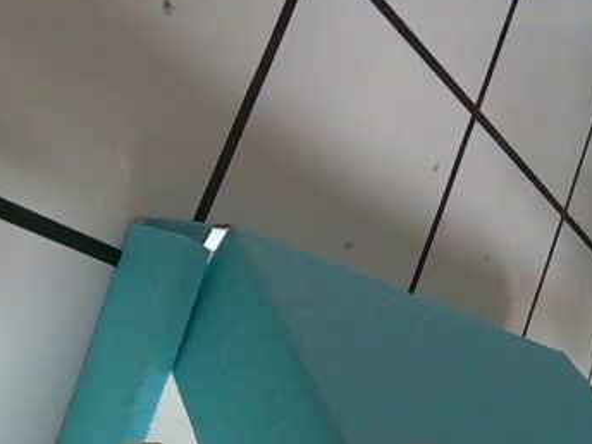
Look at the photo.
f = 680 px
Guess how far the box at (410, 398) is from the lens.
13.6 centimeters
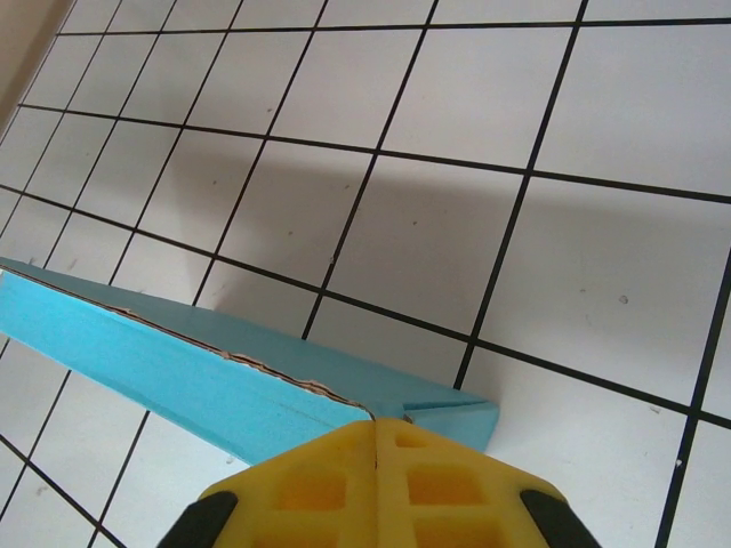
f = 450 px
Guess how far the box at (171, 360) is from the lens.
13.0 centimeters
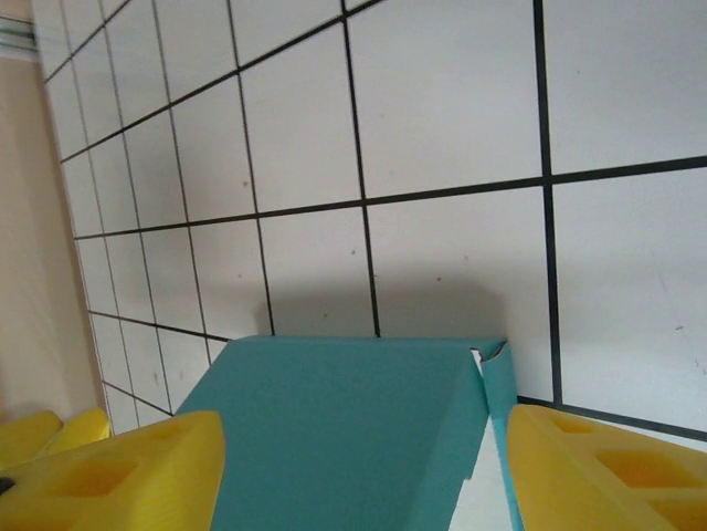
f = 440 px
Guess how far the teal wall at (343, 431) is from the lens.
18.7 centimeters
